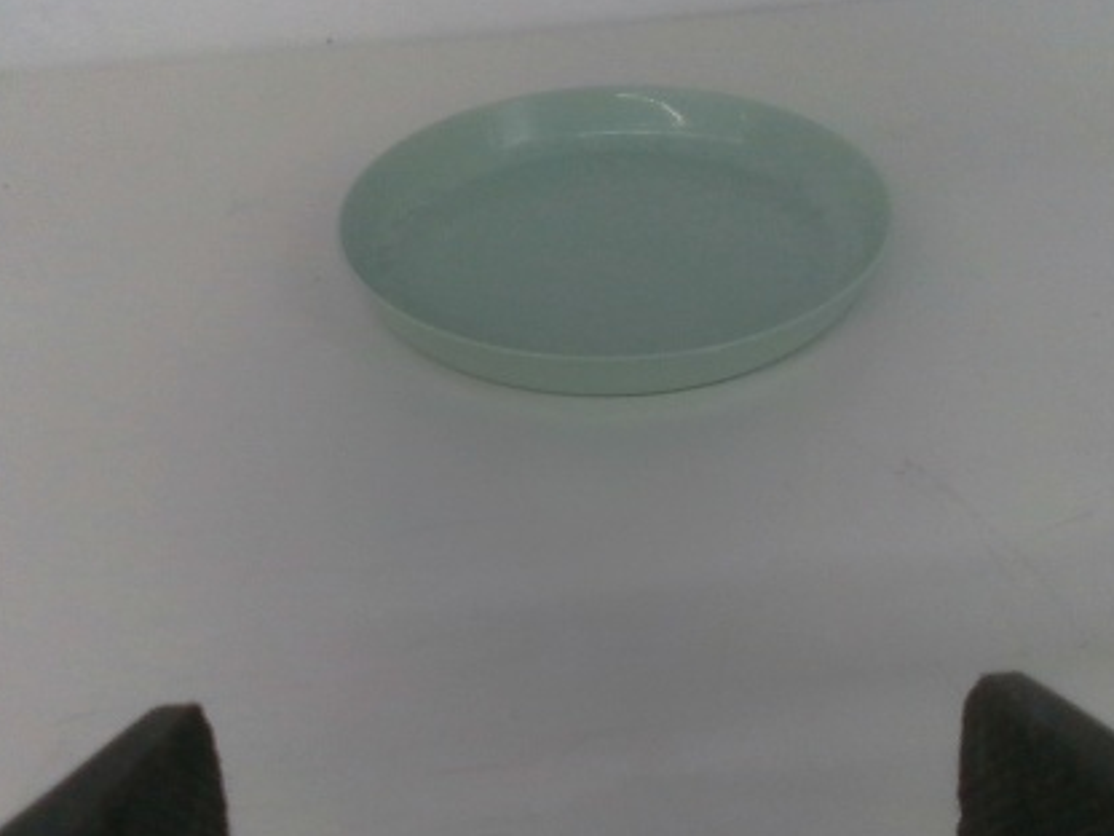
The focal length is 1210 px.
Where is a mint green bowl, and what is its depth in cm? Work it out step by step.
Location: (611, 239)
Edges: (344, 241), (882, 241)
Apparent size = 882 - 344 = 538 px
Actual size ≈ 18.3 cm
Distance from the camera = focal length * actual size / apparent size = 1210 * 18.3 / 538 = 41.2 cm
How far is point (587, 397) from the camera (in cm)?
36.5
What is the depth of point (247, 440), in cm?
35.8
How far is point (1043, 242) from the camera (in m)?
0.418
